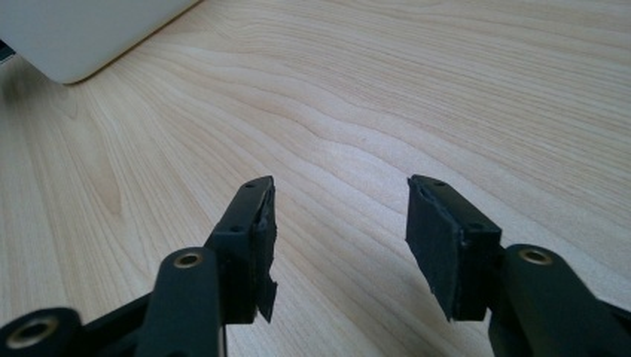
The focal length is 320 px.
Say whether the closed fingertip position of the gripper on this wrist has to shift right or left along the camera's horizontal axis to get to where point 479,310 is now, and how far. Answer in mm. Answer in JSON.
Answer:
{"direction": "right", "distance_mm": 28}

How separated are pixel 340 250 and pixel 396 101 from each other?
0.285 ft

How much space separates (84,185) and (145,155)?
44 millimetres

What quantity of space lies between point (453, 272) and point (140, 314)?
0.065 m

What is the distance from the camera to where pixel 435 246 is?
79mm

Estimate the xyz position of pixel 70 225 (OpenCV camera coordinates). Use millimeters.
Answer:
(-144, 28, 189)

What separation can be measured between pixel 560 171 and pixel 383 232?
0.072 meters

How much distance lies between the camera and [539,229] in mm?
115

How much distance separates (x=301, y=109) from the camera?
190mm

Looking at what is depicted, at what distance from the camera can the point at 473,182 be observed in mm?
133

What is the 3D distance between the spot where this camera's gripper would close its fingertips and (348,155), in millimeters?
51

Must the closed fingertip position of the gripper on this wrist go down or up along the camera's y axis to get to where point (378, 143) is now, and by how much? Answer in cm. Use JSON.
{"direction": "up", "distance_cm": 2.3}

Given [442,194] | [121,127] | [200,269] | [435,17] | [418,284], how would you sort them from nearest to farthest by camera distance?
[200,269] → [442,194] → [418,284] → [435,17] → [121,127]

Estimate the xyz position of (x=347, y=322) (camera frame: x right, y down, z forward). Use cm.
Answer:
(1.2, 5.1, 11.5)

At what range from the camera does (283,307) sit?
0.409 ft

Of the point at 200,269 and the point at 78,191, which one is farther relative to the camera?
the point at 78,191

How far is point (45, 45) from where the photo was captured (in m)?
0.278

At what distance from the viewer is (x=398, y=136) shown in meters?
0.158

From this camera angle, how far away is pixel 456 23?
196 millimetres

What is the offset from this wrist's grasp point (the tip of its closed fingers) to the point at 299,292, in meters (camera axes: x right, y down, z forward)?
(-0.015, 0.038, 0.014)

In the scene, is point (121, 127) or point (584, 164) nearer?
point (584, 164)

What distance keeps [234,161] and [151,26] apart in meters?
0.230

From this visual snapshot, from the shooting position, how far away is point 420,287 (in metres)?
0.115

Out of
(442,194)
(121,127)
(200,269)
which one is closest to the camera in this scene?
(200,269)

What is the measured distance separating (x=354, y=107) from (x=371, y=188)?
0.054m

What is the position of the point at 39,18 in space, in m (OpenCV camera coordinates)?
(-0.228, -0.132, 0.267)
